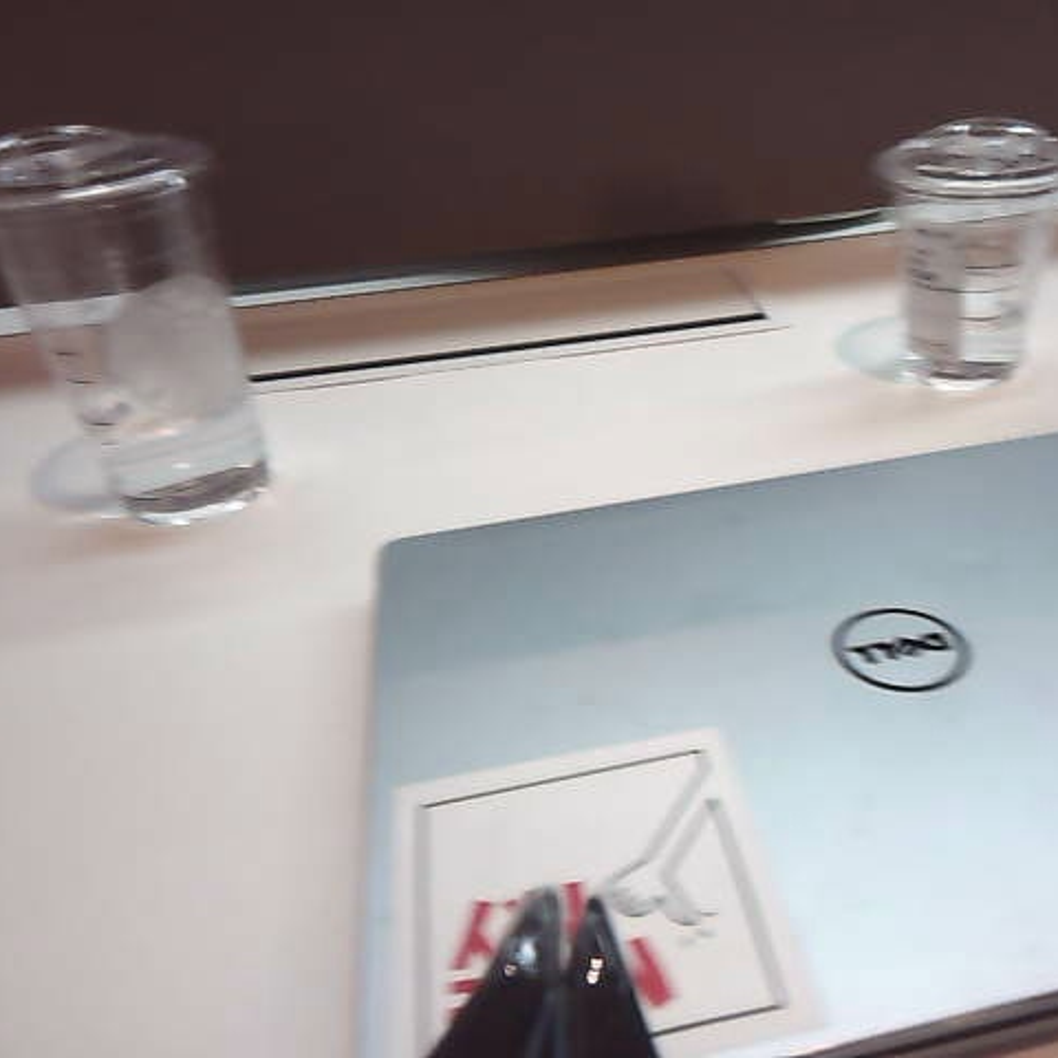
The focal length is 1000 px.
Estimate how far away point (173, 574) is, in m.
0.415
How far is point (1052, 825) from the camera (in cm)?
25.9
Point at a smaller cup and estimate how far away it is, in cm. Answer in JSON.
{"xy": [979, 181], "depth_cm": 45.3}
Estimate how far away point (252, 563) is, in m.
0.418
